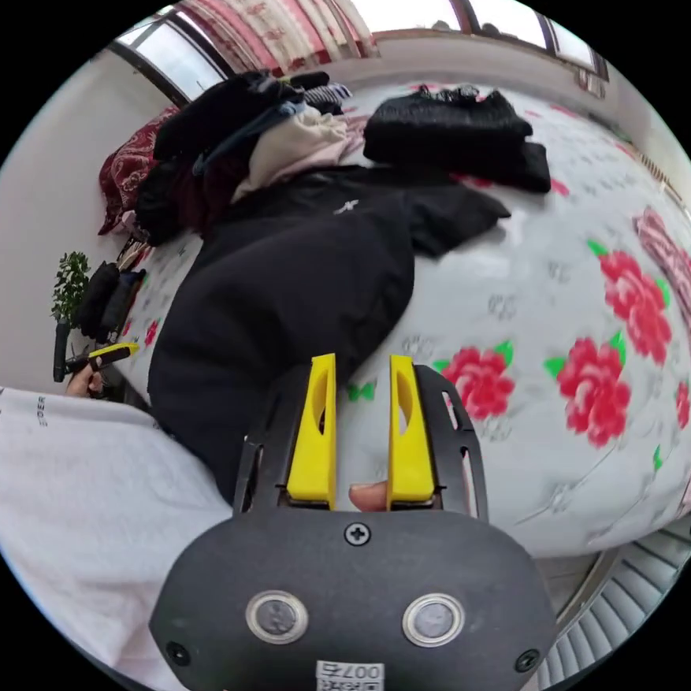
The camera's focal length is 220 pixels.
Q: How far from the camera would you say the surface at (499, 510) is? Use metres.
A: ~0.165 metres
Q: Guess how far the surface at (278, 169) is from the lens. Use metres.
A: ~0.506 metres
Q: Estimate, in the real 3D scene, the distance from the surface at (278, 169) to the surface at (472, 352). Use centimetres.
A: ~67.3 centimetres
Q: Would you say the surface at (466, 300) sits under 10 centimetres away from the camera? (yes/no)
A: no
